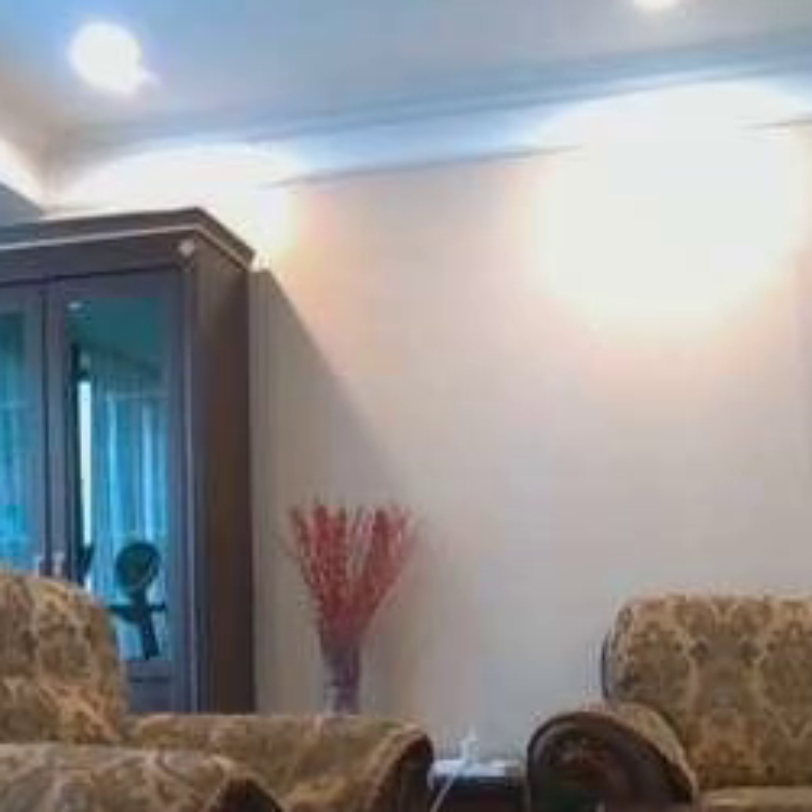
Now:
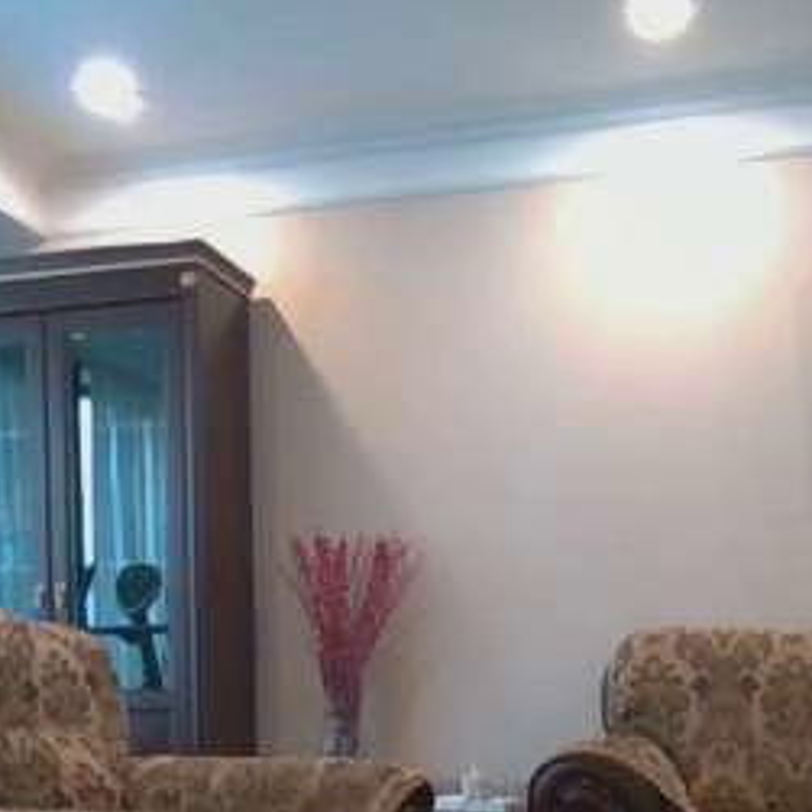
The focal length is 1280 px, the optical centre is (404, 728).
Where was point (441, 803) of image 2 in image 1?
[440, 767]
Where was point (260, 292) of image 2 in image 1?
[259, 263]
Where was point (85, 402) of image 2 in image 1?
[84, 372]
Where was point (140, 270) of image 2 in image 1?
[139, 238]
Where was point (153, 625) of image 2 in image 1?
[152, 604]
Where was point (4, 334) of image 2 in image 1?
[3, 304]
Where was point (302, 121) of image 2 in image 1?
[301, 91]
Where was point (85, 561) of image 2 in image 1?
[84, 539]
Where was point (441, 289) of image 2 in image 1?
[440, 259]
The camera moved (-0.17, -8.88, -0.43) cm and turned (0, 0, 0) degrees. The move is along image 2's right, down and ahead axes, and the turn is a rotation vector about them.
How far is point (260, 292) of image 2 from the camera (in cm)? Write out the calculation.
Same point in image 1: (259, 263)
Lens distortion: small
With the camera's turn undone = (259, 263) rotated by (0, 0, 0) degrees = (259, 263)
Disparity in y = 263 − 292 = -29 px
Pixels from centre = 263 − 728 = -465 px
Depth = (focal length × move down − pixels from centre × move ahead) ÷ disparity = (1280 × (-8.88) − (-465) × (-0.43)) ÷ (-29) = (-11366.4 − 199.95) ÷ (-29) = -11566.35 ÷ (-29) = 398.8 cm
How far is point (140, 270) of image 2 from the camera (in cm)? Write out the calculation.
Same point in image 1: (139, 238)
Lens distortion: small
With the camera's turn undone = (139, 238) rotated by (0, 0, 0) degrees = (139, 238)
Disparity in y = 238 − 270 = -32 px
Pixels from centre = 238 − 728 = -490 px
Depth = (focal length × move down − pixels from centre × move ahead) ÷ disparity = (1280 × (-8.88) − (-490) × (-0.43)) ÷ (-32) = (-11366.4 − 210.7) ÷ (-32) = -11577.1 ÷ (-32) = 361.8 cm
